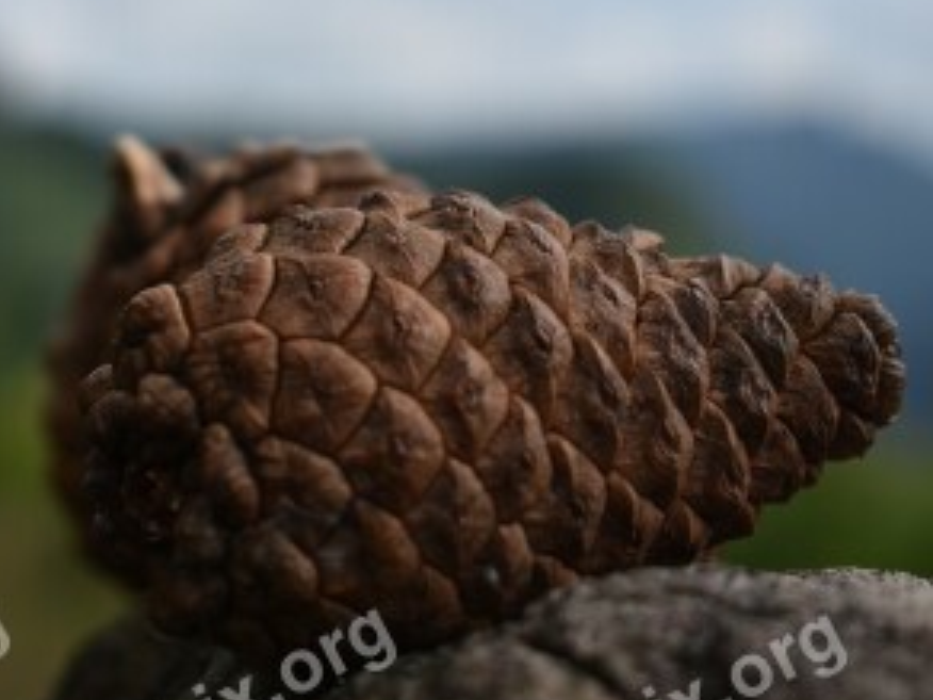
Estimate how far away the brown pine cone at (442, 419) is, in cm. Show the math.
Opposite edges: (78, 440), (903, 378)
Physical size ≈ 8.6 cm
Size in pixels = sqrt((903 - 78)^2 + (440 - 378)^2) = 827 px
Focal length ≈ 2990 px
Depth = focal length * physical size / size in pixels = 2990 * 8.6 / 827 = 31.1 cm
